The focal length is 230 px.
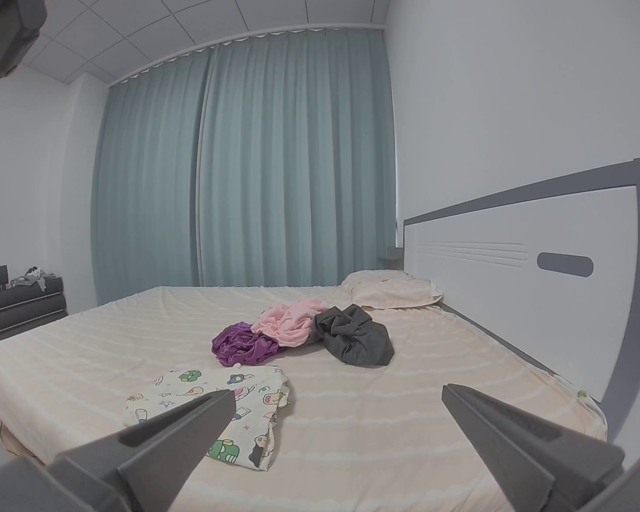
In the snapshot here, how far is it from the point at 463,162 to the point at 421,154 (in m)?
0.50

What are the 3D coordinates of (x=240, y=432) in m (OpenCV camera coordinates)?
(-0.127, 0.266, 0.281)

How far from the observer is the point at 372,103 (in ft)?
5.88

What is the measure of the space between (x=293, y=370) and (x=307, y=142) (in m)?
1.79

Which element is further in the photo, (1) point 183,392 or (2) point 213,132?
(2) point 213,132

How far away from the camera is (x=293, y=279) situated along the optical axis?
1892 mm

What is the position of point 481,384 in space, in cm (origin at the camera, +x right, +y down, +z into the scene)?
(34.9, 27.1, 37.5)

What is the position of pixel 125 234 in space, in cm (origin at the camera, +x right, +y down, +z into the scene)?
(-202.6, -26.2, 196.4)

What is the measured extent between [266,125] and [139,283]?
194.8 cm

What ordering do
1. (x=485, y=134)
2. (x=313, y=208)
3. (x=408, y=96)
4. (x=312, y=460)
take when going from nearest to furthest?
(x=312, y=460) < (x=485, y=134) < (x=408, y=96) < (x=313, y=208)

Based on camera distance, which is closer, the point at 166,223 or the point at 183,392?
the point at 183,392

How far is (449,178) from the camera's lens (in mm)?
910

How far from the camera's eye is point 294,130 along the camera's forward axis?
182.5 centimetres

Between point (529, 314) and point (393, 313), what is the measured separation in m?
0.54

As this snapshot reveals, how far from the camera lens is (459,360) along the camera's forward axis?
0.49 meters

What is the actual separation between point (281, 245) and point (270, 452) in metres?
1.68

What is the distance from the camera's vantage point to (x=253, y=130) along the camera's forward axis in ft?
6.07

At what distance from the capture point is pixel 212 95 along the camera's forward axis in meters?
1.86

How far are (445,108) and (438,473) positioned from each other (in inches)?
50.11

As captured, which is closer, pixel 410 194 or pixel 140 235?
pixel 410 194

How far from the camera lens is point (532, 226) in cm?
42.6

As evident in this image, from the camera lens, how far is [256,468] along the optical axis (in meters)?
0.23

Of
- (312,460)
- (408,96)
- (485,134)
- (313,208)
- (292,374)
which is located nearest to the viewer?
(312,460)
